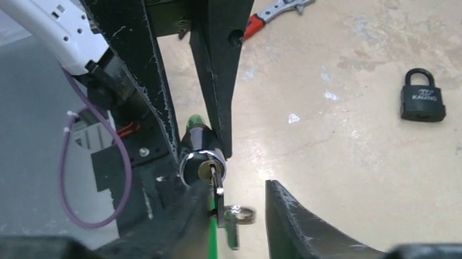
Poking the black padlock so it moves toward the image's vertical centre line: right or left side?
Right
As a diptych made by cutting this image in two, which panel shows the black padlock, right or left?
Right
